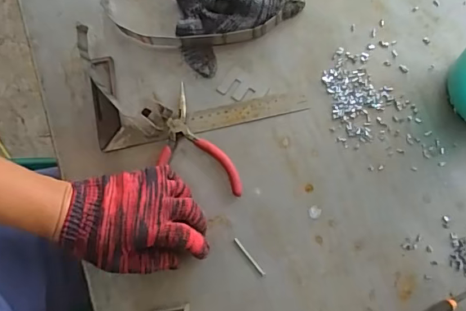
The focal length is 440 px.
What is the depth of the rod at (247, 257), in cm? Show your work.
Edge pixels: (233, 239), (263, 276)
True size ≈ 5.4 cm
Size in pixels = √((263 - 233)² + (276 - 239)²) = 48 px
Depth = focal length × true size / size in pixels = 440 × 5.4 / 48 = 49.5 cm
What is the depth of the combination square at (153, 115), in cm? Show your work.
Edge pixels: (95, 130), (303, 95)
True size ≈ 25.2 cm
Size in pixels = √((303 - 95)² + (130 - 95)²) = 211 px
Depth = focal length × true size / size in pixels = 440 × 25.2 / 211 = 52.5 cm
